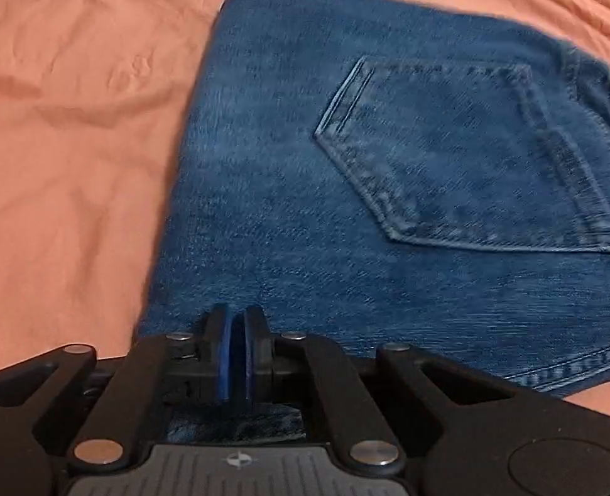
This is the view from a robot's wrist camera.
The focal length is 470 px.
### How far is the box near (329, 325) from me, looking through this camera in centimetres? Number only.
Not found

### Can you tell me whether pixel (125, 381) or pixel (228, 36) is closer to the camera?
pixel (125, 381)

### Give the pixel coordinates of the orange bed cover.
(16, 86)

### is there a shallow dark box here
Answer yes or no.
No

